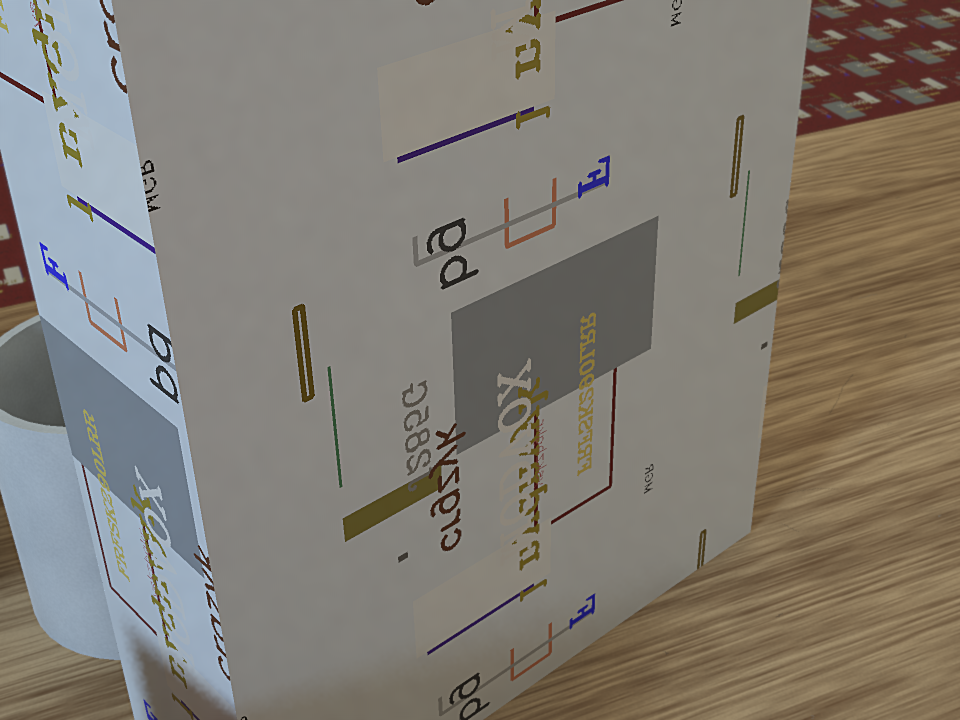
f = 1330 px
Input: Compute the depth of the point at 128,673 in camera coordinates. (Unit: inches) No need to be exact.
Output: 13 in.
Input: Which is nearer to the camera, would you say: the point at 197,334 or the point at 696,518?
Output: The point at 197,334.
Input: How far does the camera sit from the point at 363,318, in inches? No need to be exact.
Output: 10 in.
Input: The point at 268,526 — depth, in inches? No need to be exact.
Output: 10 in.
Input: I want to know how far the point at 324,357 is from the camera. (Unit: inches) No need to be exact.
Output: 10 in.
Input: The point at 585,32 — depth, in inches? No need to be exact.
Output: 11 in.
